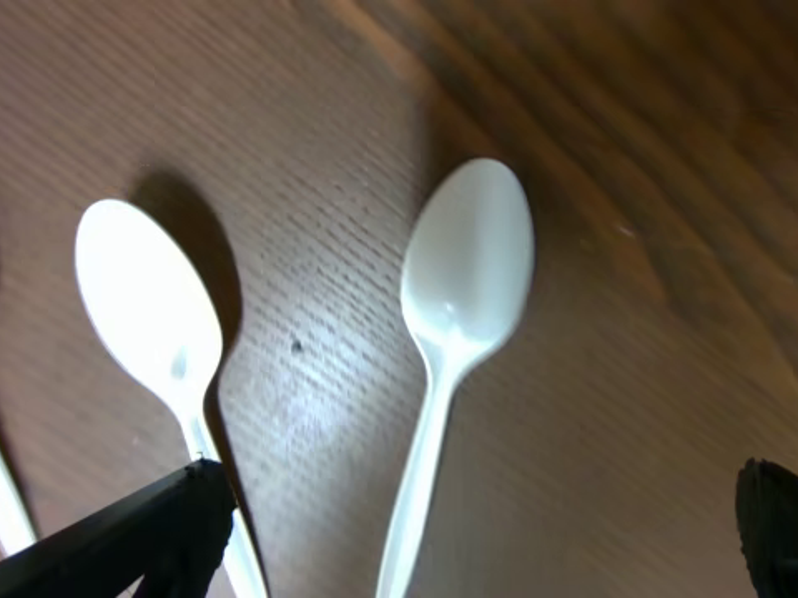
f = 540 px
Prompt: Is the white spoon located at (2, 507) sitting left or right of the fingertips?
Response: left

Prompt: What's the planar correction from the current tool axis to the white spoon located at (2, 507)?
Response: left by 0.168m and down by 0.078m

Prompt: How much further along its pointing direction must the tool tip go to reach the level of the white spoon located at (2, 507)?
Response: 0.067m

